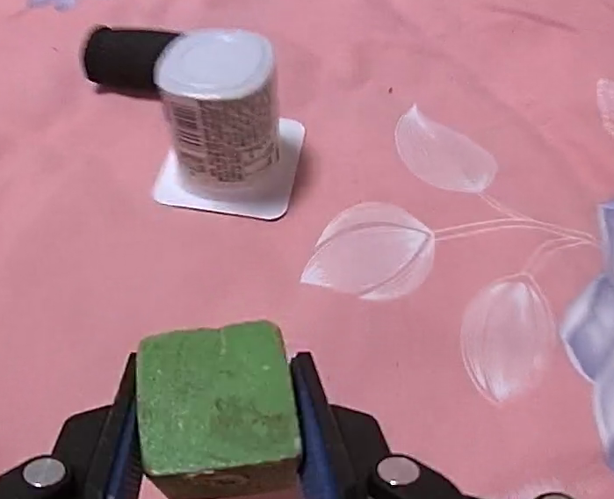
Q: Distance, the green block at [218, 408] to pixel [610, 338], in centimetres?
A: Approx. 18.6 cm.
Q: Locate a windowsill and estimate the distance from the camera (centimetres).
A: Windowsill not found.
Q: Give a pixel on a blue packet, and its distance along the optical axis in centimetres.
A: No blue packet in this image.
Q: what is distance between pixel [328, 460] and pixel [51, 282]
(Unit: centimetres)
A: Approx. 16.2 cm.
